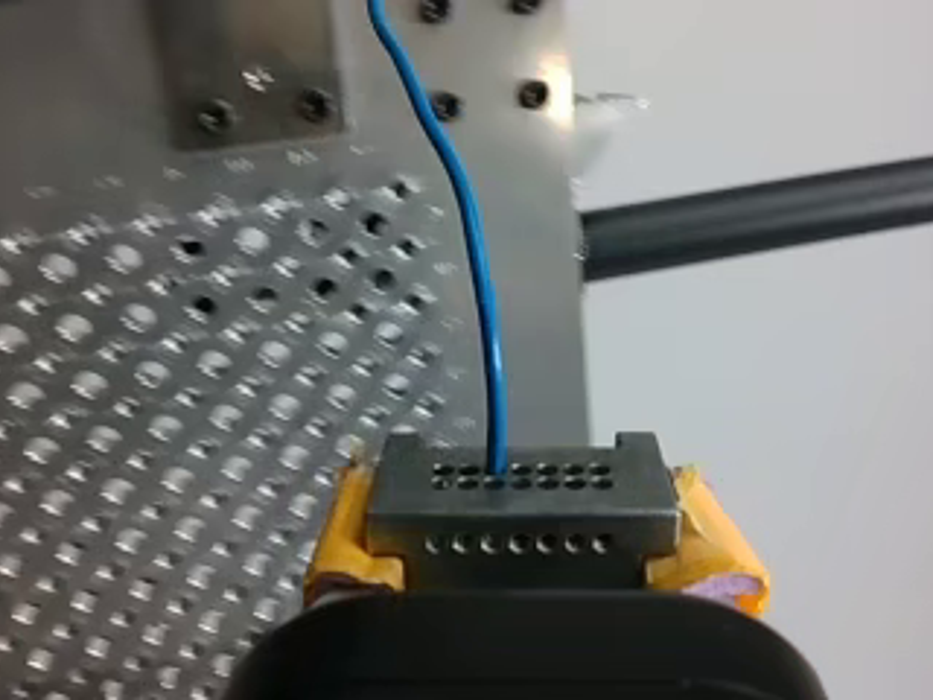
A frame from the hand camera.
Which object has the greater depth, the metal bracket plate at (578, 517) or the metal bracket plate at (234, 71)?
The metal bracket plate at (234, 71)
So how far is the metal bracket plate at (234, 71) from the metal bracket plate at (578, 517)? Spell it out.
Eight inches
